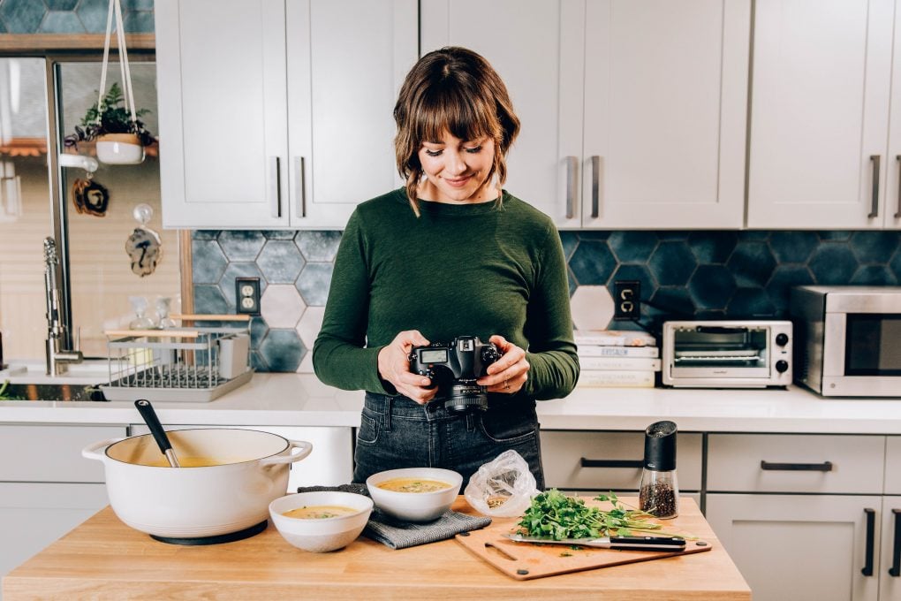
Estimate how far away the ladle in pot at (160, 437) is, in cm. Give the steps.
Opposite edges: (139, 399), (178, 467)
Actual span across the line of sight ≈ 12.3 cm
Apparent span = √((178 − 139)² + (467 − 399)²) = 78 px
Focal length ≈ 760 px
Depth = focal length × actual span ÷ apparent span = 760 × 12.3 ÷ 78 = 119.8 cm
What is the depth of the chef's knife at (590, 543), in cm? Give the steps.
Opposite edges: (510, 539), (686, 542)
Actual span across the line of sight ≈ 25.8 cm
Apparent span = √((686 − 510)² + (542 − 539)²) = 176 px
Depth = focal length × actual span ÷ apparent span = 760 × 25.8 ÷ 176 = 111.4 cm
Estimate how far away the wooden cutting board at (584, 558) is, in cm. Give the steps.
Opposite edges: (458, 536), (688, 555)
Actual span across the line of sight ≈ 33.0 cm
Apparent span = √((688 − 458)² + (555 − 536)²) = 231 px
Depth = focal length × actual span ÷ apparent span = 760 × 33.0 ÷ 231 = 108.6 cm
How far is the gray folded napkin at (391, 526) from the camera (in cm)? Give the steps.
Opposite edges: (299, 487), (470, 532)
Actual span across the line of sight ≈ 27.1 cm
Apparent span = √((470 − 299)² + (532 − 487)²) = 177 px
Depth = focal length × actual span ÷ apparent span = 760 × 27.1 ÷ 177 = 116.4 cm
